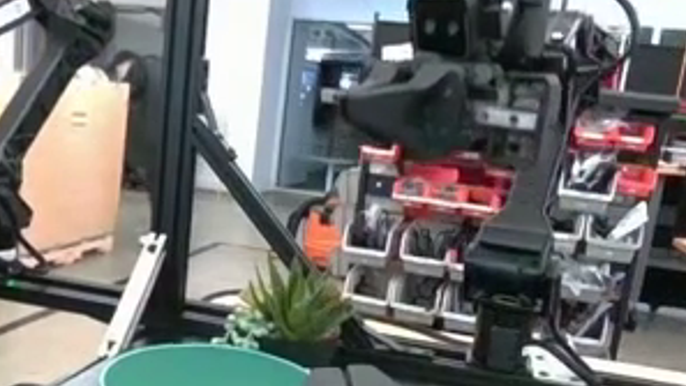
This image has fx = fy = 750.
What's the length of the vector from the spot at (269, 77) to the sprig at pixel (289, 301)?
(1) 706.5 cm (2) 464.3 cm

2

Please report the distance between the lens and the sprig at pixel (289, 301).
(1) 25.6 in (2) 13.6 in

1

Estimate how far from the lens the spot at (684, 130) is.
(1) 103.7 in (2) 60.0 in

1

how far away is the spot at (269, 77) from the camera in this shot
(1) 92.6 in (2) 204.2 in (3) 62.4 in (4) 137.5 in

2

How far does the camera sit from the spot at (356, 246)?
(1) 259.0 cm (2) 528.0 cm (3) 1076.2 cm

1

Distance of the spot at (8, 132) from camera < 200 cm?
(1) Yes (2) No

1

